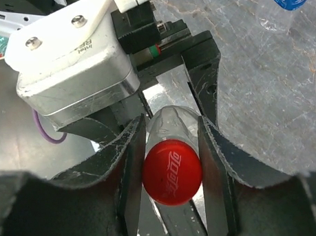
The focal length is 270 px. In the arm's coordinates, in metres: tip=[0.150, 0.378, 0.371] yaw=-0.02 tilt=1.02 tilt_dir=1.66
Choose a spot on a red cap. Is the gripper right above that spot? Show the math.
Red cap: at (171, 172)
Where the gripper would land: (181, 122)
Gap right in the image ≈ 0.004 m
Gap up in the image ≈ -0.023 m
Image right, in the arm's axes = (cos(yaw), sin(yaw)) = (cos(-0.02), sin(-0.02)) = (1.000, -0.020)
Image up, in the arm's axes = (-sin(yaw), cos(yaw)) = (0.020, 1.000)
Move = gap right × image right + gap up × image up = 0.004 × (1.000, -0.020) + (-0.023) × (0.020, 1.000) = (0.004, -0.023) m
Goal = tip + move = (0.150, 0.378) + (0.004, -0.023) = (0.154, 0.355) m
Length of the move = √(0.004² + (-0.023)²) = 0.023 m
Lined up (within 0.02 m)? 0.023 ≥ 0.02, so no
